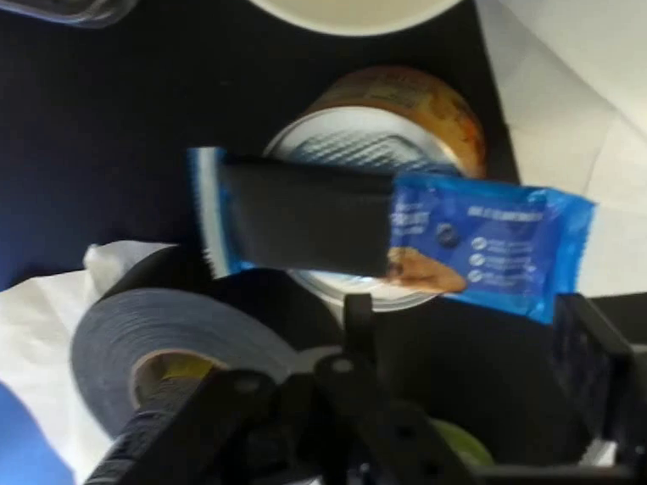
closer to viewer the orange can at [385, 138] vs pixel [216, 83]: The orange can at [385, 138]
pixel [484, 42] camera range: 25.0 centimetres
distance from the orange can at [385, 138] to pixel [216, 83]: 11.1 centimetres
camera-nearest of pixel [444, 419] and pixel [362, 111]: Pixel [362, 111]
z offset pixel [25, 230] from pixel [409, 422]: 28.5 centimetres
